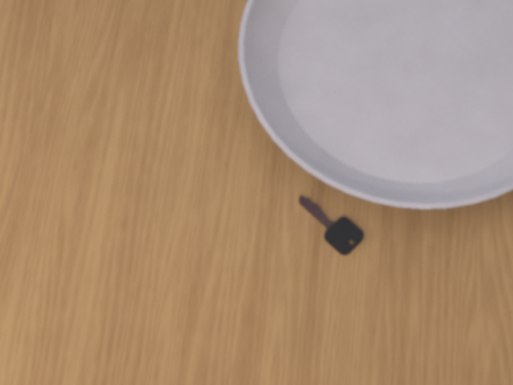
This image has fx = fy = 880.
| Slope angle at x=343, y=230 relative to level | 0° |
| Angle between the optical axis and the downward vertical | 25° |
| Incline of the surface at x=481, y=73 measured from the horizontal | 0° |
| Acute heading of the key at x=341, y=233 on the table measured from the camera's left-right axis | 45° |
